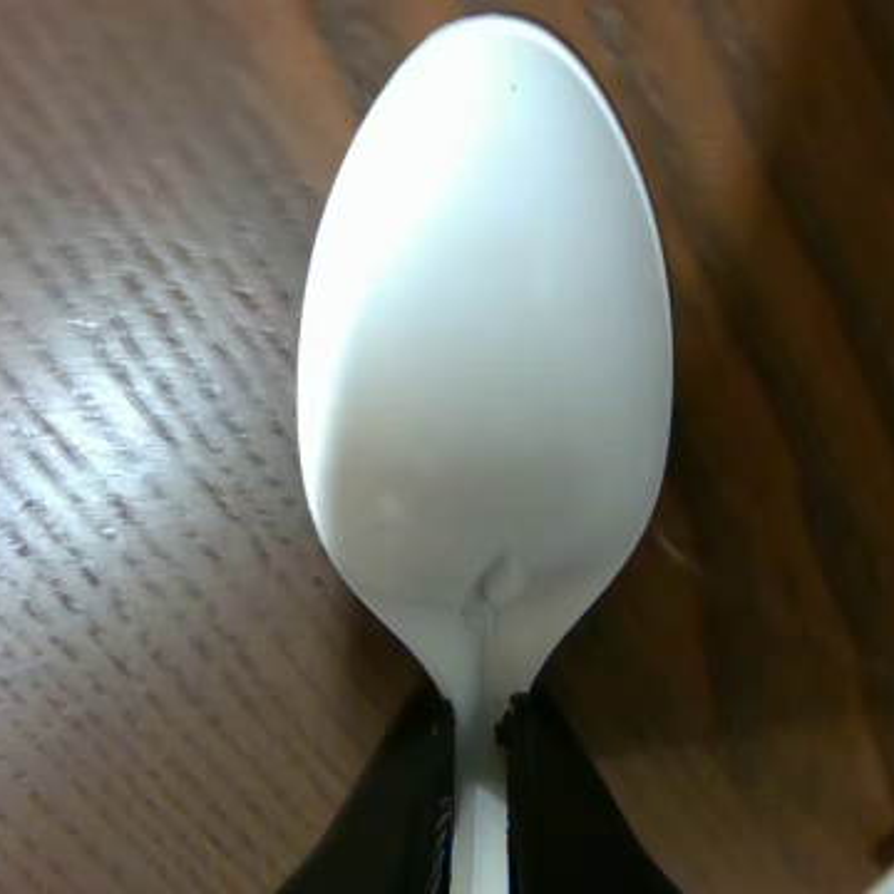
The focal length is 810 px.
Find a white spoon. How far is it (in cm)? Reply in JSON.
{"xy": [483, 336], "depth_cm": 8.0}
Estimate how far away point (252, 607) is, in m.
0.092
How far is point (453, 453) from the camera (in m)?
0.083
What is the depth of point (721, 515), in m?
0.089
